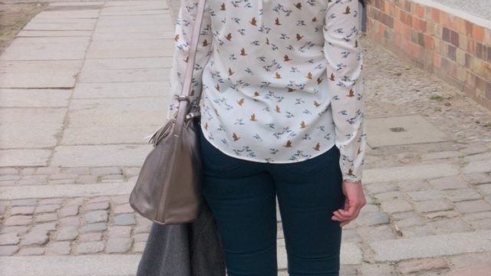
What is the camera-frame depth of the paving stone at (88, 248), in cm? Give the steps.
Edge pixels: (76, 248), (105, 247)
Actual size across the line of sight ≈ 14.9 cm
Size in the image = sqrt((105 - 76)^2 + (248 - 247)^2) = 29 px
Focal length ≈ 1080 px
Distance = focal length * actual size / size in the image = 1080 * 14.9 / 29 = 554.9 cm
